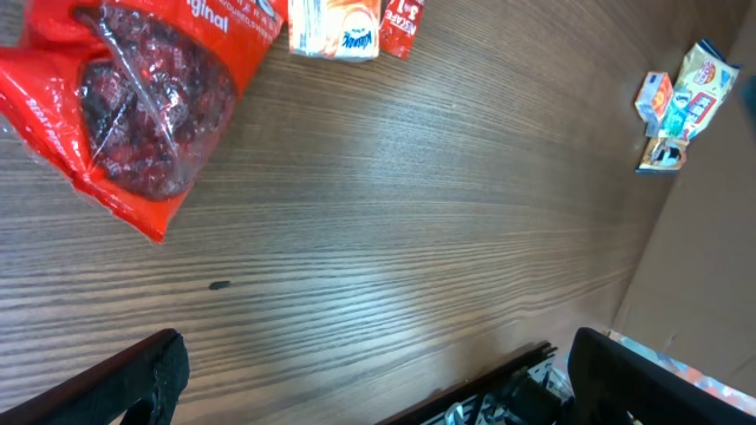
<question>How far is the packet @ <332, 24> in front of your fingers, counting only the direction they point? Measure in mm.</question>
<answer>150 mm</answer>
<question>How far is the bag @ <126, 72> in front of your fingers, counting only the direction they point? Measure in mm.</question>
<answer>79 mm</answer>
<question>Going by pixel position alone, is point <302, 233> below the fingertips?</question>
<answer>no</answer>
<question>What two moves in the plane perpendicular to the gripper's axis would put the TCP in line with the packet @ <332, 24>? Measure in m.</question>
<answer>left by 0.024 m and up by 0.073 m</answer>
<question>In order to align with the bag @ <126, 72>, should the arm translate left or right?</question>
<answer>left</answer>
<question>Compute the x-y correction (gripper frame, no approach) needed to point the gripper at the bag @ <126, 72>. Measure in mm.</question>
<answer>left by 93 mm and up by 57 mm</answer>
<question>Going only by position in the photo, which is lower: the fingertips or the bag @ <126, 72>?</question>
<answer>the fingertips</answer>
